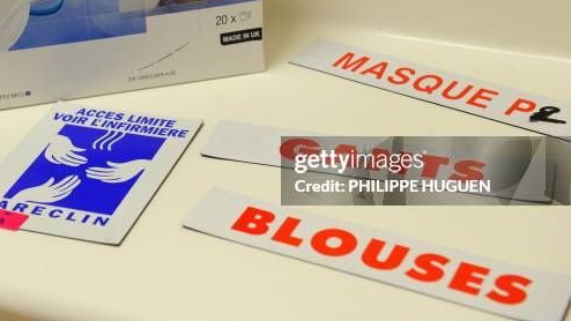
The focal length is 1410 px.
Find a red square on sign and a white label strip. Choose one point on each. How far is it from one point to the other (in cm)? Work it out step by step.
Red square on sign: pixel (4, 218), depth ≈ 65.5 cm
White label strip: pixel (282, 155), depth ≈ 68.8 cm
Offset in the image plane ≈ 13.4 cm
Depth offset = 68.8 − 65.5 = 3.3 cm
Total distance = √(offset in the image plane² + depth offset²) = √(13.4² + 3.3²) = 13.8 cm
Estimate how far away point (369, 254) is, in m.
0.624
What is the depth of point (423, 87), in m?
0.739
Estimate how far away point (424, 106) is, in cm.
72.3
